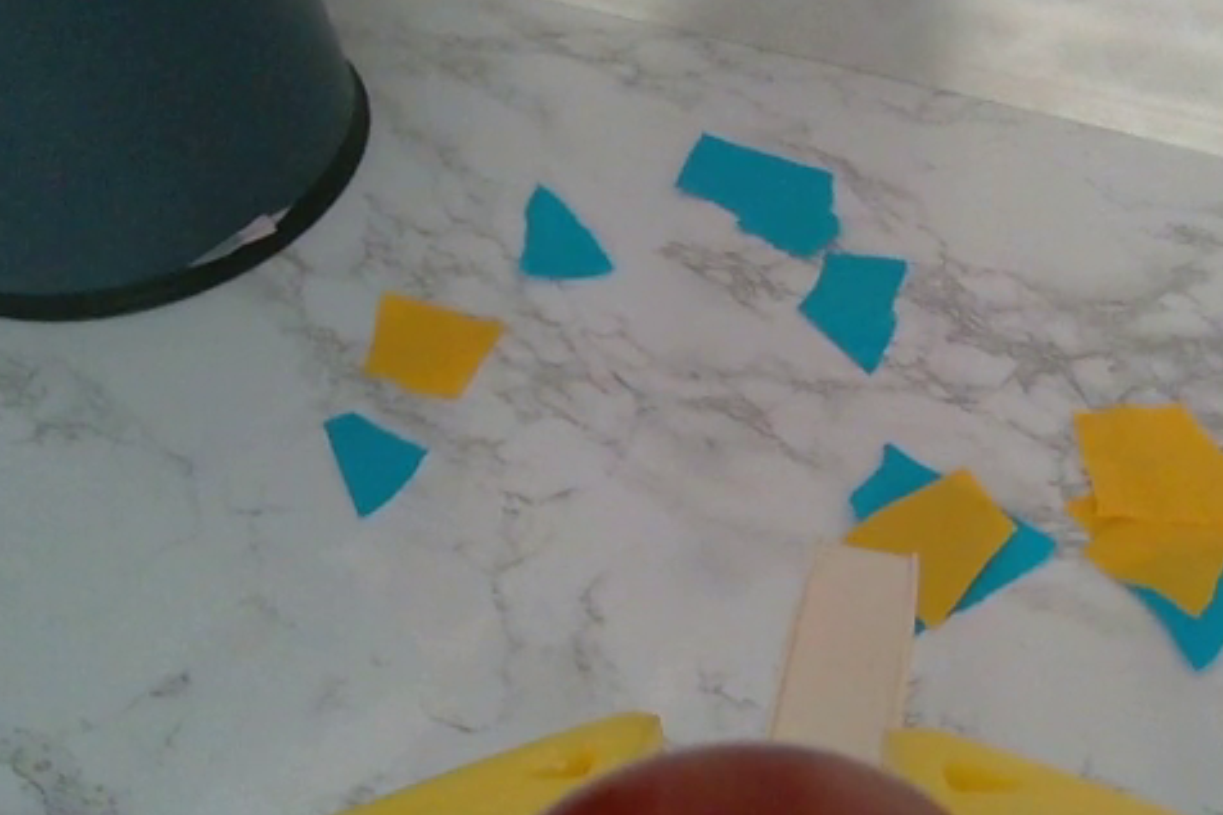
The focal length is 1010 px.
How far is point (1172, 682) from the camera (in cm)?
37.3
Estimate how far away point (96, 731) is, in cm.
35.2
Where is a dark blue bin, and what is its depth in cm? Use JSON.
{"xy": [124, 16], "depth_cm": 37.7}
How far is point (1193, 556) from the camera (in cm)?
40.1
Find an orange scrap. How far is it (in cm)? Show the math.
Location: (936, 536)
Endpoints: (902, 498), (976, 580)
Span in pixels = sqrt((976 - 902)^2 + (580 - 498)^2) = 110 px
Physical span ≈ 4.4 cm
Depth = focal length * physical span / span in pixels = 1010 * 4.4 / 110 = 40.4 cm
